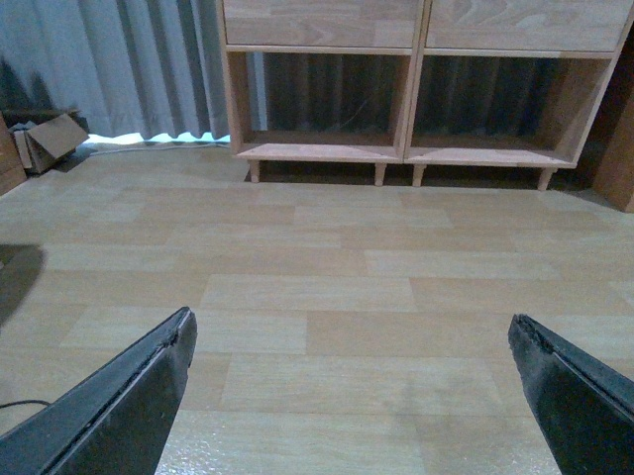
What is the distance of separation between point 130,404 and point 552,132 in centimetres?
182.5

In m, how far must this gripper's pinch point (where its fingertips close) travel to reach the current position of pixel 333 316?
0.76

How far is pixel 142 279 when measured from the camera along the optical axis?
94.0cm

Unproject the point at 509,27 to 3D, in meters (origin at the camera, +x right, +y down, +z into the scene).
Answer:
(0.569, -0.637, 1.154)

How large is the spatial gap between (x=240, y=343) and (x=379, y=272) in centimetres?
39.2

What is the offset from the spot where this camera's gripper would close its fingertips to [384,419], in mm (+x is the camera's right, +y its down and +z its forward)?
(104, 271, 550)

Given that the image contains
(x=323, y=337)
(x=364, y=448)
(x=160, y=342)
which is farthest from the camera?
(x=323, y=337)

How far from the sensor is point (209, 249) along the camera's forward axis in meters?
1.05

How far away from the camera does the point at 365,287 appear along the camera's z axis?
3.073 feet

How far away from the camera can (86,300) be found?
0.88 meters

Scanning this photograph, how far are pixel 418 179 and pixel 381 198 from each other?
205mm

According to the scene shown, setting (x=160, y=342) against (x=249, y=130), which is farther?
(x=249, y=130)

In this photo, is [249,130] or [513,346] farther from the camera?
[249,130]

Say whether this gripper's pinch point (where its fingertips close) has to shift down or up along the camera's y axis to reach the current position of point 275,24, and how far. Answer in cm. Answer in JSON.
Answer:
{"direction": "up", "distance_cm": 66.6}

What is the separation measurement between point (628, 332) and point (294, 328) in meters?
0.70

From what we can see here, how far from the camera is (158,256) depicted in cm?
102.0

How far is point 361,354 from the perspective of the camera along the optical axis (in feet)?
2.51

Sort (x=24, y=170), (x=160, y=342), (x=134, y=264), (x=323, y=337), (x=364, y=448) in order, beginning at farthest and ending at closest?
(x=24, y=170) → (x=134, y=264) → (x=323, y=337) → (x=364, y=448) → (x=160, y=342)

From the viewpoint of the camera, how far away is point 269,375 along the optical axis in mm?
715

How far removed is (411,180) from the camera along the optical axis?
1.48 m

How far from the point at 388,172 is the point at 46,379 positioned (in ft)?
4.14

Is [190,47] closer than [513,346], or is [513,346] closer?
[513,346]

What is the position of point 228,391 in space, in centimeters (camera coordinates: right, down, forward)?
(-15.5, 26.0, 68.9)

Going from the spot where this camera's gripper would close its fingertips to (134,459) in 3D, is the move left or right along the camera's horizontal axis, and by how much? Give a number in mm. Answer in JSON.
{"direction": "left", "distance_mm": 44}

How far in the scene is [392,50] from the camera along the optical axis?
1195 millimetres

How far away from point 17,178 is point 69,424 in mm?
1716

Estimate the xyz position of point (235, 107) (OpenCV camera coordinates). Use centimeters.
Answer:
(-28.2, -46.9, 136.4)
